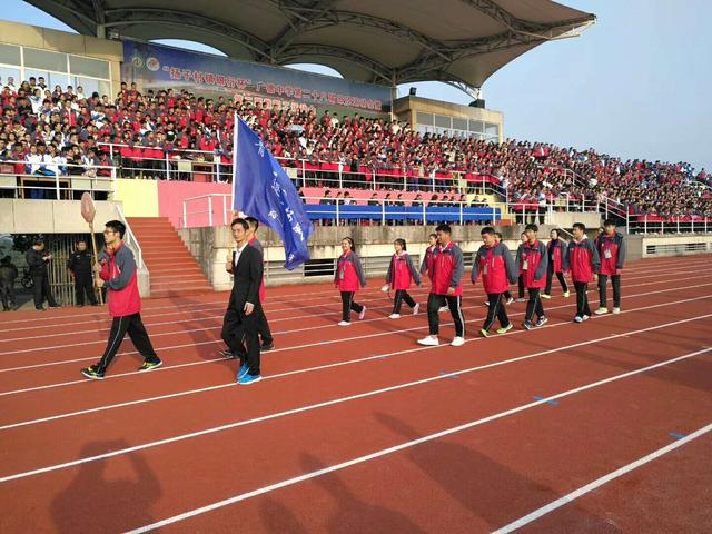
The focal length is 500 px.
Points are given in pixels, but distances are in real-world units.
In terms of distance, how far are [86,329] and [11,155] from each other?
733cm

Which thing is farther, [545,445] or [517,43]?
[517,43]

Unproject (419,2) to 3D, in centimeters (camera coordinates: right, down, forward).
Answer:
(351, -1449, 2756)

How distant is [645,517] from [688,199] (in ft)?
139

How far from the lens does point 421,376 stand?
19.7 feet

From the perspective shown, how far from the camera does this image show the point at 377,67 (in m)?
35.7

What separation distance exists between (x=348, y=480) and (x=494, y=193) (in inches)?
1048

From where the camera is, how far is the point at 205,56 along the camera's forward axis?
2606cm

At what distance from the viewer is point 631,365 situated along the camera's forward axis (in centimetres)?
632

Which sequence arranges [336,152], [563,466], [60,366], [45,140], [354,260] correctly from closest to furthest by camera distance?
[563,466] < [60,366] < [354,260] < [45,140] < [336,152]

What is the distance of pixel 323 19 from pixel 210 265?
64.3ft

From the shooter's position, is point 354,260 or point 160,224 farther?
point 160,224

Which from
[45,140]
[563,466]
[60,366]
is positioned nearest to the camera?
[563,466]

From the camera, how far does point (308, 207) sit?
17078 mm

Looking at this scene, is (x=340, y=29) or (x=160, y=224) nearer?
(x=160, y=224)

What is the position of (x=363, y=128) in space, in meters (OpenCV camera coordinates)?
(0.38, -7.33, 26.59)

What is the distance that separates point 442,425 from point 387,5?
2843cm

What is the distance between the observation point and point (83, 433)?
4496mm

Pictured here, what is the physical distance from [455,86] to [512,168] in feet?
35.4

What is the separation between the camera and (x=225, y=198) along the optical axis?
15781mm

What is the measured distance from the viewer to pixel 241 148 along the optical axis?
7.43 meters

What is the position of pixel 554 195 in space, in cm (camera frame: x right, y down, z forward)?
(1140, -412, 2886)

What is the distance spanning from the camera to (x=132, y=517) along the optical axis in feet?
10.2
